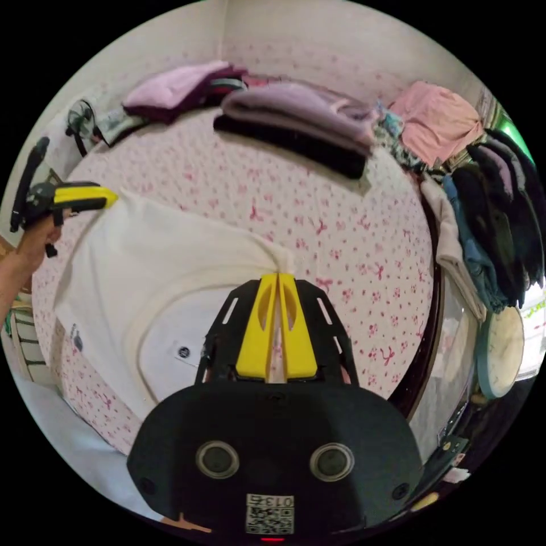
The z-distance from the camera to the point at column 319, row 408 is 4 cm.
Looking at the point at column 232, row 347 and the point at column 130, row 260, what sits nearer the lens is the point at column 232, row 347.
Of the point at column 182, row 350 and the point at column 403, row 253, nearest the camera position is the point at column 182, row 350.
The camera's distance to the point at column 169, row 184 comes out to 26 cm.
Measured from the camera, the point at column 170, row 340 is 17 cm away.
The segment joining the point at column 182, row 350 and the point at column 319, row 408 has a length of 19 cm.
